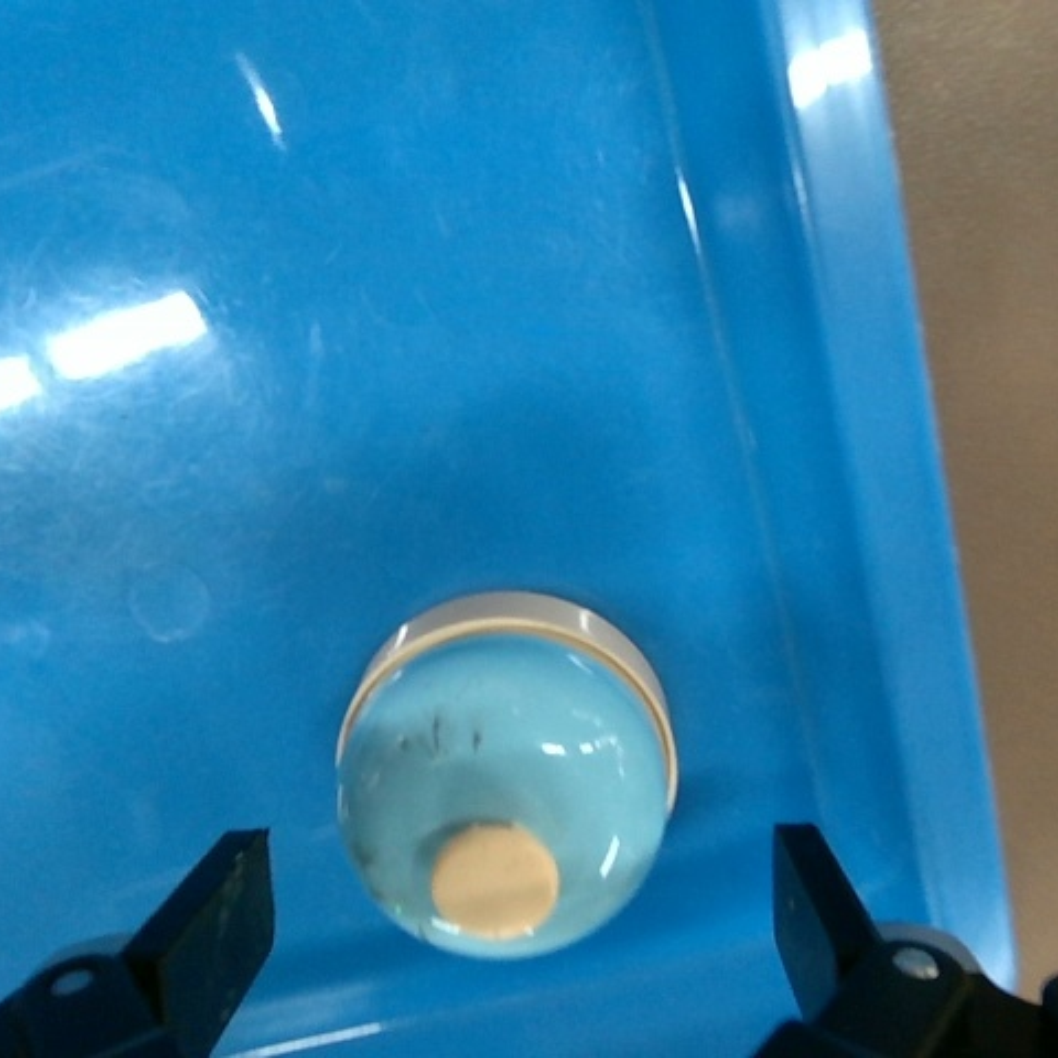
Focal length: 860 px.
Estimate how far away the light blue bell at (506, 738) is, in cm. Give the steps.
Real size ~ 6.4 cm
Edges: (506, 591), (506, 959)
Size in the image = 959 - 591 = 368 px
Depth = focal length * real size / size in the image = 860 * 6.4 / 368 = 15.0 cm
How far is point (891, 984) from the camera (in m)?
0.10
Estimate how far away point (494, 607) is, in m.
0.16
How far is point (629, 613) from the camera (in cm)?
16.7
